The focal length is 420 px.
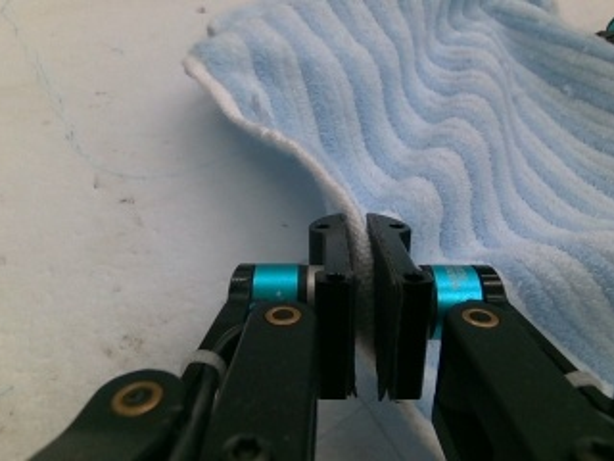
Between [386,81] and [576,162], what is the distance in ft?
0.301

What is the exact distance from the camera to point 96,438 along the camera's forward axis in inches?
1.90

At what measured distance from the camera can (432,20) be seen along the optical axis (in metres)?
0.210

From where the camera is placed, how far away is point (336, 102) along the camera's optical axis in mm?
171

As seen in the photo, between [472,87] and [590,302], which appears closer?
[590,302]

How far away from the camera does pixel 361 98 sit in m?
0.176

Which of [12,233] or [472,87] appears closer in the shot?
[12,233]

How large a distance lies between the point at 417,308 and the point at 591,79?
18.8 centimetres

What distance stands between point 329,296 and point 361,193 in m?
0.088

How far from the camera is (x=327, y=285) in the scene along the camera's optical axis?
3.06 inches

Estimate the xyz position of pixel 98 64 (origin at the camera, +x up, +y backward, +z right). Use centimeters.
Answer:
(8.0, -20.0, -10.0)

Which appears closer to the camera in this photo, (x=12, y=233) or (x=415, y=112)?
(x=12, y=233)

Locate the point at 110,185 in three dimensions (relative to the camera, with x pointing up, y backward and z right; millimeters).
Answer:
(17, -156, -73)

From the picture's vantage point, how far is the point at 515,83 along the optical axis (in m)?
0.210

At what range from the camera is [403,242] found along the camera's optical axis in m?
0.098

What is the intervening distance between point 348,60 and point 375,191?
61 mm

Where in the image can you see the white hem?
[302,152]

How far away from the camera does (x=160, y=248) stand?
14.1 cm
